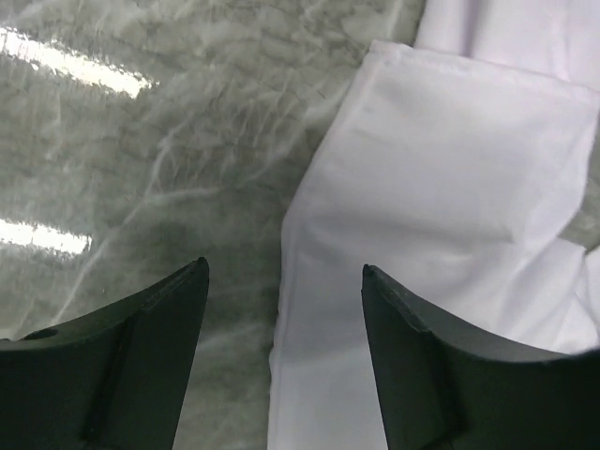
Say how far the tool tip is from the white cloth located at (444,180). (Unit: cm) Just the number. 8.1
